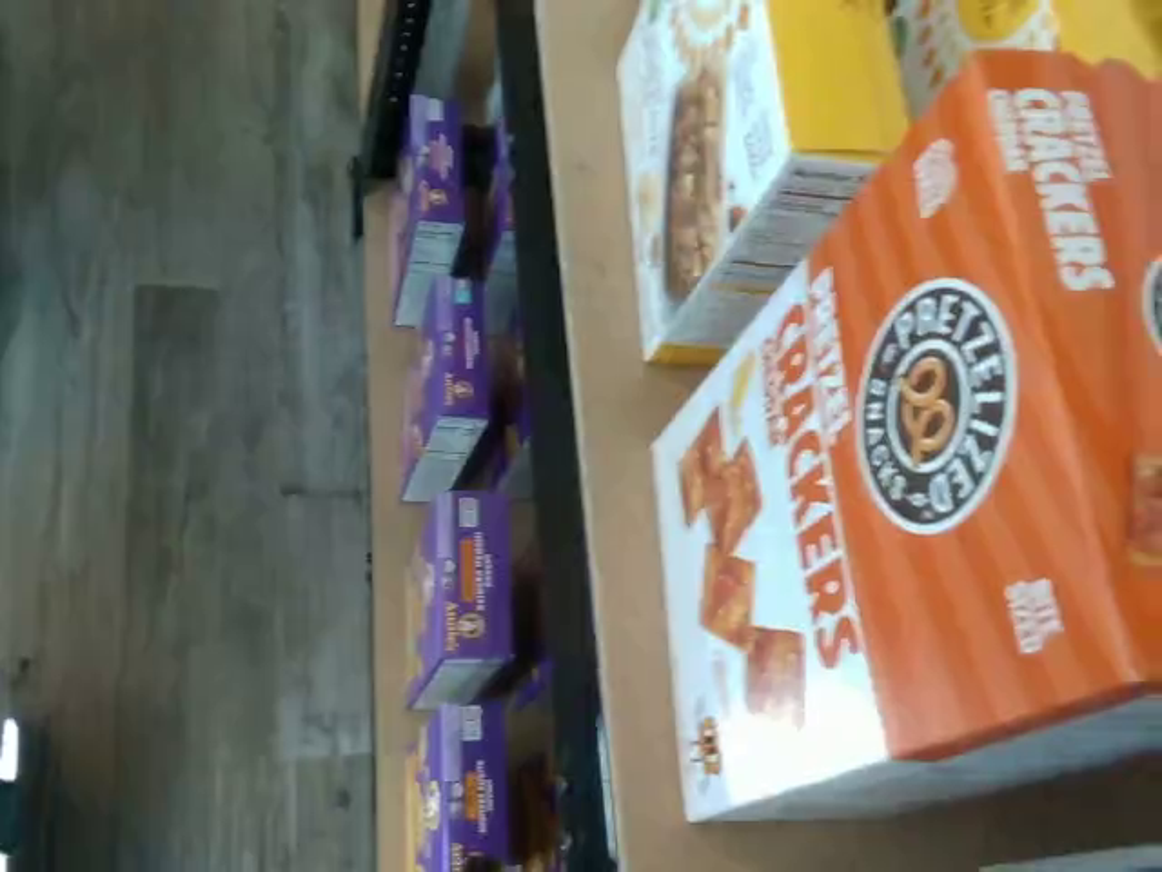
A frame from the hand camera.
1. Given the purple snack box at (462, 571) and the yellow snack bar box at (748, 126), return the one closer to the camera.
the yellow snack bar box
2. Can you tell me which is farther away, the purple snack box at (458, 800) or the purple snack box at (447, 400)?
The farther one is the purple snack box at (447, 400).
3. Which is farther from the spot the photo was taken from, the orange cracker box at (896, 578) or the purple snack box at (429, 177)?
That would be the purple snack box.
